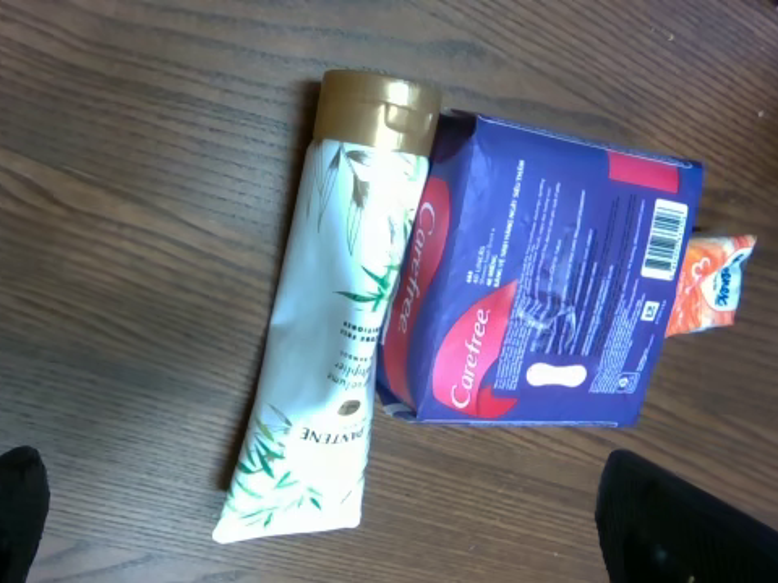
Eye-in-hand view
Packing a shelf left to right in the order shown in the photo, does the packet near 718,256 go in before or after the tube? -> after
If the gripper must move toward the packet near 718,256, should it shift left or right in this view? -> right
